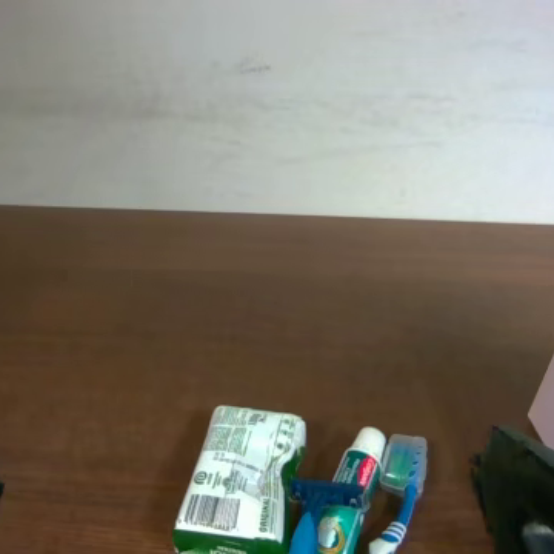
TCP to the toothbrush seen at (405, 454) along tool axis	5.6 in
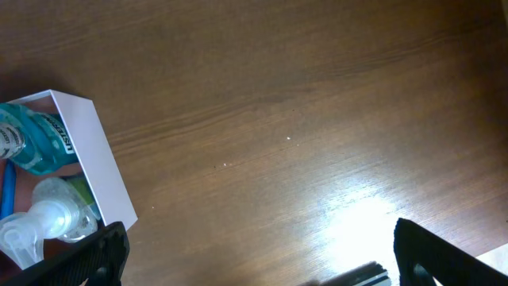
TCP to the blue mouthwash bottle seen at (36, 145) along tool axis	5.9 in
